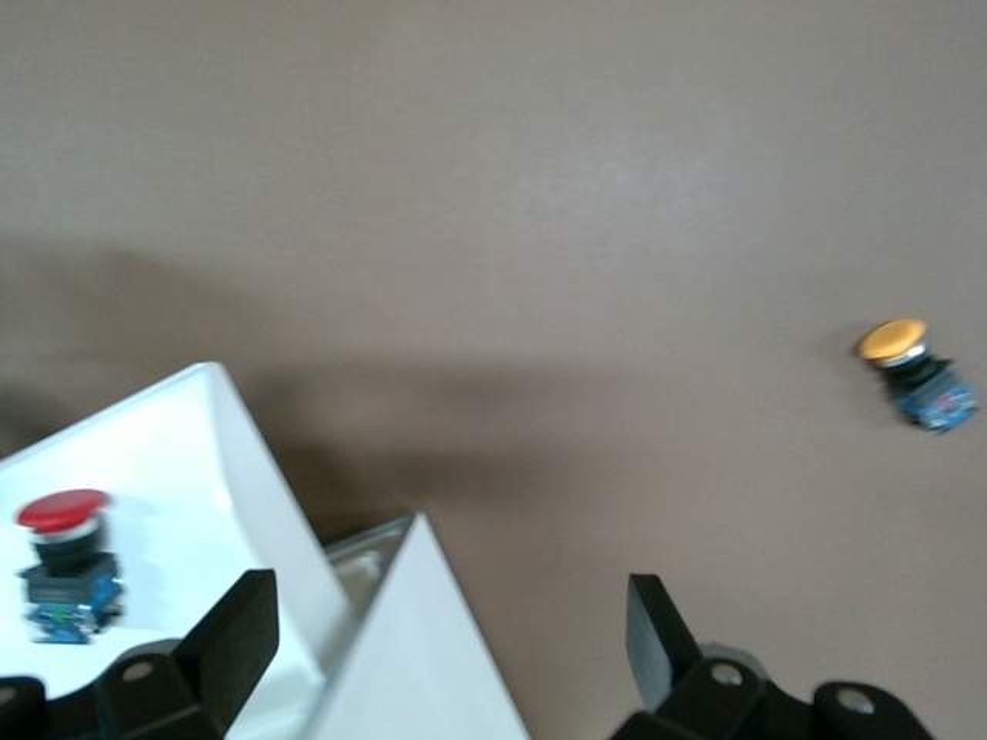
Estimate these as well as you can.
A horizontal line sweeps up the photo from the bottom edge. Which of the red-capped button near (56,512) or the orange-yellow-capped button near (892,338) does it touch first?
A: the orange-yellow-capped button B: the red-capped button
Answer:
B
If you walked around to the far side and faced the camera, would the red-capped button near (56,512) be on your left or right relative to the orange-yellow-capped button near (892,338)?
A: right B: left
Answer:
A
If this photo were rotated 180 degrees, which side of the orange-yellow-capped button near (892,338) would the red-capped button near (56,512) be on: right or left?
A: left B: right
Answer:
B
